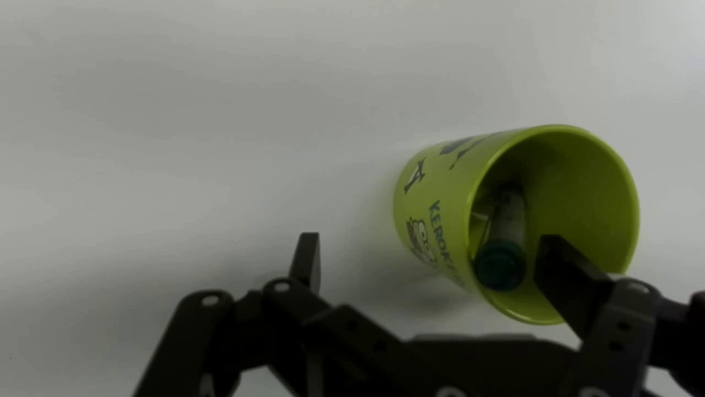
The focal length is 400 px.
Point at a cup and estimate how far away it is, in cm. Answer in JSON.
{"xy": [552, 157], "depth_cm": 18.9}
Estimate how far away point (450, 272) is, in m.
0.174
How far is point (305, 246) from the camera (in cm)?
14.2
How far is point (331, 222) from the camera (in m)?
0.240
